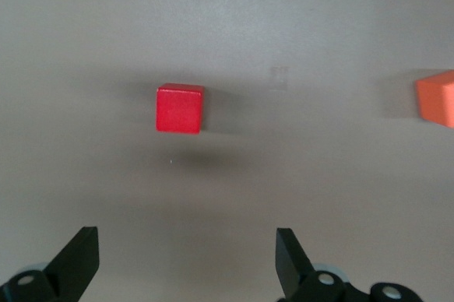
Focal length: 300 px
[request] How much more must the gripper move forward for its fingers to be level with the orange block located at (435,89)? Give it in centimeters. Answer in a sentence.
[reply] Measured along the approach axis, the fingertips are short of the orange block located at (435,89) by 17.6 cm.
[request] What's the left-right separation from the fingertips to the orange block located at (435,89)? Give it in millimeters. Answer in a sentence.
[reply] To be in line with the orange block located at (435,89), the fingertips should slide 264 mm right.
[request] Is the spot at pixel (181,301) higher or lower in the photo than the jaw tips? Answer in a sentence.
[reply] In the photo, the spot at pixel (181,301) appears lower than the jaw tips.
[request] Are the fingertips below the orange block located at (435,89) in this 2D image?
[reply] Yes.
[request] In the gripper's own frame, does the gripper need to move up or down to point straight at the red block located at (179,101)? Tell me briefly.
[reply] Move up.
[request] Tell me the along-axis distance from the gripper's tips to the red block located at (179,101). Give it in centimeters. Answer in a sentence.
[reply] The forward distance from the fingertips along the tool axis to the red block located at (179,101) is 18.0 cm.
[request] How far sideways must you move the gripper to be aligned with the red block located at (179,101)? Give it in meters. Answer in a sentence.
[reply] To be in line with the red block located at (179,101), the fingertips should slide 0.021 m left.
